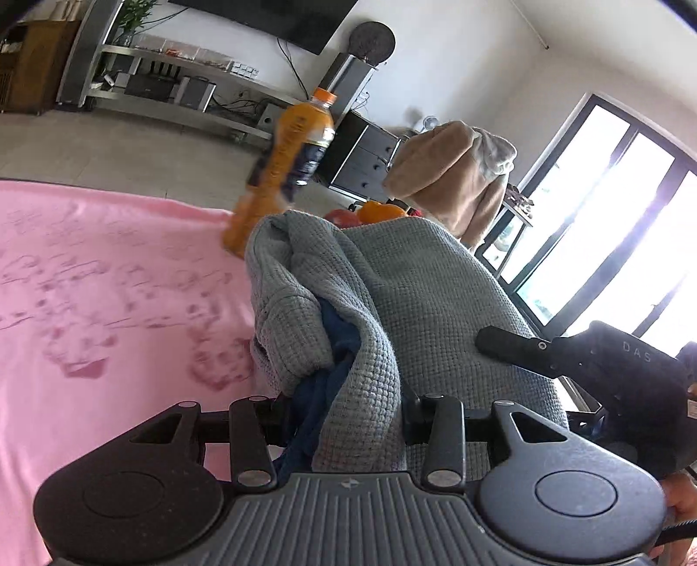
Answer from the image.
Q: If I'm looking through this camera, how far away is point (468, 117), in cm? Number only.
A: 258.5
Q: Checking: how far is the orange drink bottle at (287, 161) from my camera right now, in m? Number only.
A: 0.425
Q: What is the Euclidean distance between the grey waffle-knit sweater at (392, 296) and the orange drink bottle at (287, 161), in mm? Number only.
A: 348
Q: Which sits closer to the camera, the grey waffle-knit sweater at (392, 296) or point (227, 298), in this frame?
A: grey waffle-knit sweater at (392, 296)
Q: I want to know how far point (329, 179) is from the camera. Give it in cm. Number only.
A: 225.3
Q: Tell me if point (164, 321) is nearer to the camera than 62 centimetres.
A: Yes
